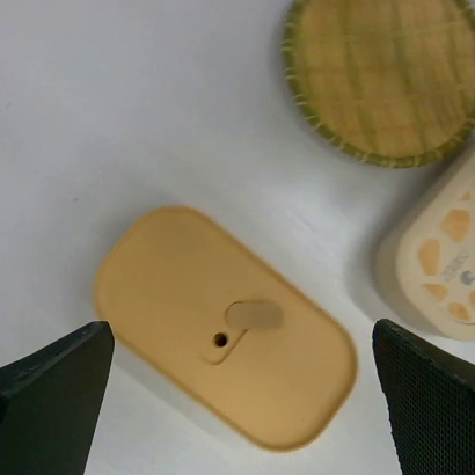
Depth of the plain orange oblong lid at pixel (269, 362) from the viewer (centimeters)? Tell me briefly. Somewhere near 30.7 cm.
how far is the cream oval plastic lunch box at pixel (467, 255) away from the gripper tips
(in centimeters) Answer in a sentence. I'd put it at 25.2 cm.
lateral delta fingertips to the plain orange oblong lid at pixel (269, 362)
(in centimeters) Tell me briefly. 2.1 cm to the right.
Are my finger tips less than 46 cm off from the woven bamboo plate at pixel (387, 72)? (yes/no) Yes.
